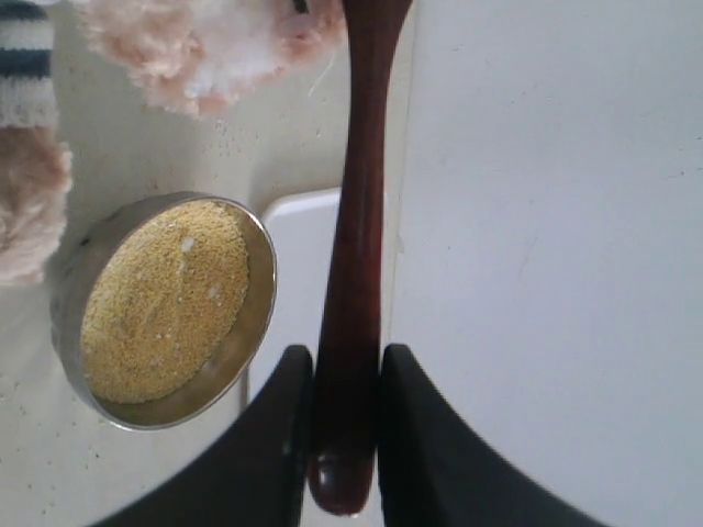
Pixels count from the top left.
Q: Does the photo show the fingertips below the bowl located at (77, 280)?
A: yes
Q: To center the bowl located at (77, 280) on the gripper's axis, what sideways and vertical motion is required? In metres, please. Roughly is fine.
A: 0.13 left / 0.04 down
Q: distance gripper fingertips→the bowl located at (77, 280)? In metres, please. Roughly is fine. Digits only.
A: 0.19
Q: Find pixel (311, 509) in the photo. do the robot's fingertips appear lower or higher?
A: higher
